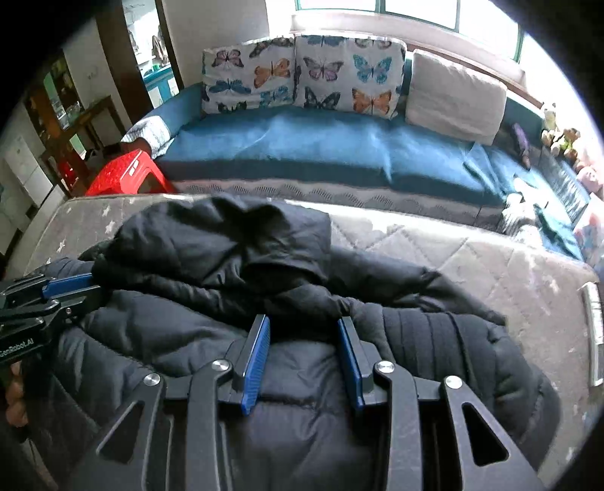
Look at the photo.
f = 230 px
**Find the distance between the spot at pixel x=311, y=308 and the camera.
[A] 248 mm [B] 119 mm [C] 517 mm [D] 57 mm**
[B] 119 mm

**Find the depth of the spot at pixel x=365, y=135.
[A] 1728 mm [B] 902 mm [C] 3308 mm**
[B] 902 mm

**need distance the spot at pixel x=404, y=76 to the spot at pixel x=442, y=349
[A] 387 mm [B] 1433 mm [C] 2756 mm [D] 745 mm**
[B] 1433 mm

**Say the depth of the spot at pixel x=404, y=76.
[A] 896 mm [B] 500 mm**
[A] 896 mm

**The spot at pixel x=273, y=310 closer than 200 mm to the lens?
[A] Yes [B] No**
[A] Yes

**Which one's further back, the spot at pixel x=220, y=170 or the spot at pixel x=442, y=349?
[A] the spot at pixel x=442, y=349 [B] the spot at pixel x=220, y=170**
[B] the spot at pixel x=220, y=170

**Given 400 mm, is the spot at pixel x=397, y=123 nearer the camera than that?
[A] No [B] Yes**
[A] No

